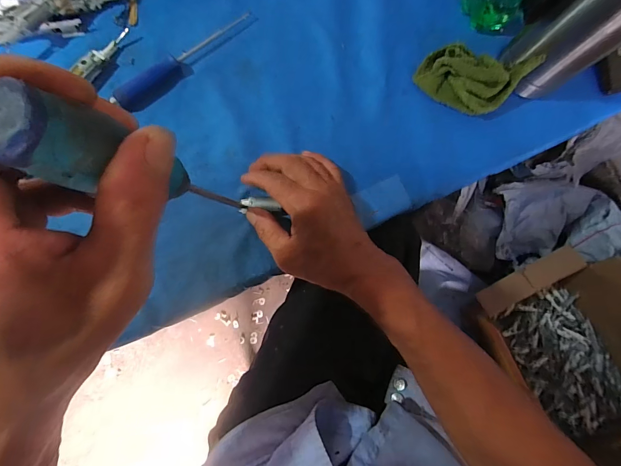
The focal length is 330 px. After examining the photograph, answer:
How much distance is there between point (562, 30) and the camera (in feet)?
1.08

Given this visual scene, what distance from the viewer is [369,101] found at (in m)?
0.38

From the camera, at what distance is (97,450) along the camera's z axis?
891 mm

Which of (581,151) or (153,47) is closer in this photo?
(153,47)

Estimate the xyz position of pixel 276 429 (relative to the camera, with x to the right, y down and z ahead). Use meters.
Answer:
(-0.036, 0.208, 0.364)

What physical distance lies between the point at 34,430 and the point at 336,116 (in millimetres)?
346

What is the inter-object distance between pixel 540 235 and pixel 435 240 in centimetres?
25.8

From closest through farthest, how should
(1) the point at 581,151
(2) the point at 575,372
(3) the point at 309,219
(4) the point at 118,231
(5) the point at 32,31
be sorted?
(4) the point at 118,231 → (3) the point at 309,219 → (5) the point at 32,31 → (1) the point at 581,151 → (2) the point at 575,372

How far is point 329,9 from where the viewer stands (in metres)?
0.39

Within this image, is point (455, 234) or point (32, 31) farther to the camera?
point (455, 234)

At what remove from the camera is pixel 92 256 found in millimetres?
123

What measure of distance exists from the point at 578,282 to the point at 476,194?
13.46 inches

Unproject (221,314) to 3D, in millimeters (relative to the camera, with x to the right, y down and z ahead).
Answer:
(-248, 225, 938)

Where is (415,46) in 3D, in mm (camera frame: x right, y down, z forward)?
(125, -223, 393)

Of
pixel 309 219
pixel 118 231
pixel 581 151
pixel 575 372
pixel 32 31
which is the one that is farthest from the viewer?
pixel 575 372

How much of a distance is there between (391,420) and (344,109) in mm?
342

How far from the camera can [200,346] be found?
3.039ft

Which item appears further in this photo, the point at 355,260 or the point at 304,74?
the point at 304,74

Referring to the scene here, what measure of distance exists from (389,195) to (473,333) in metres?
0.79

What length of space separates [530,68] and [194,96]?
1.185ft

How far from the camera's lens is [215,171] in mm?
346

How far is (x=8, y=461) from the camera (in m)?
0.14

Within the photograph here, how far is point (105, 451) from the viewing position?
35.17 inches
